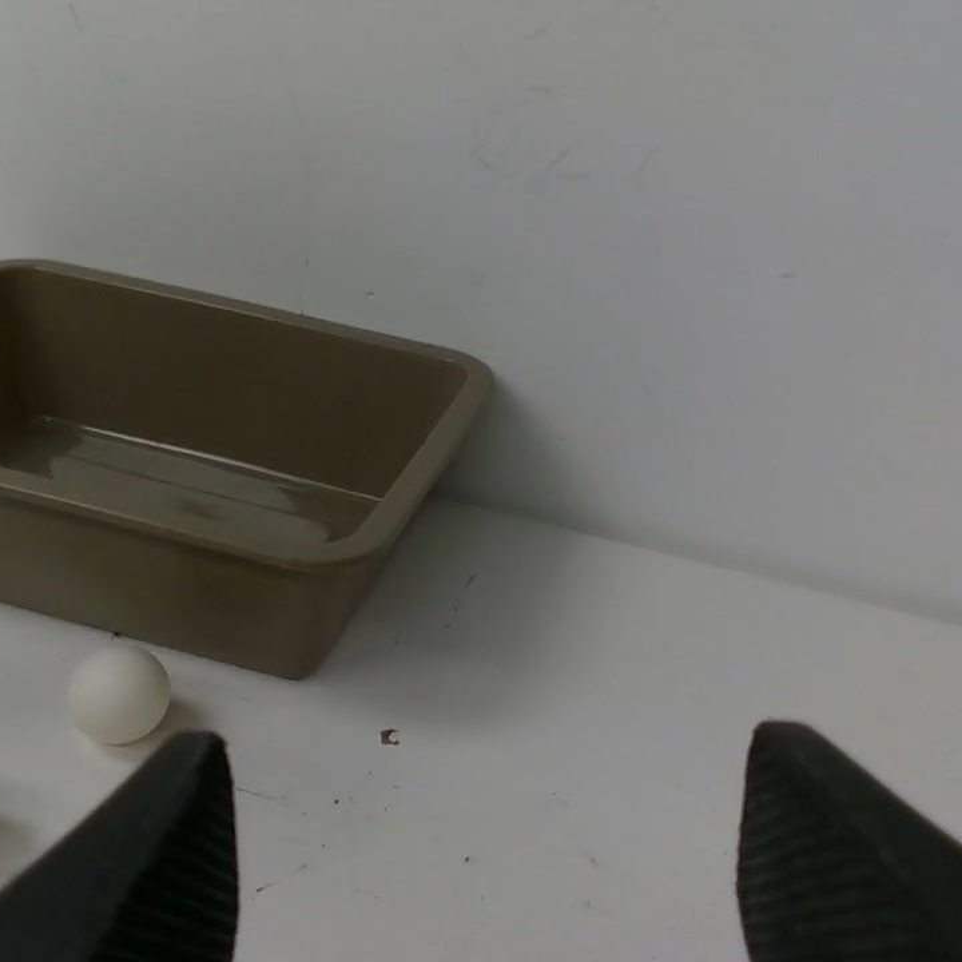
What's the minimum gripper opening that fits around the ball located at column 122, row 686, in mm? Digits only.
40
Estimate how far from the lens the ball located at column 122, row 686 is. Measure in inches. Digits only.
19.6
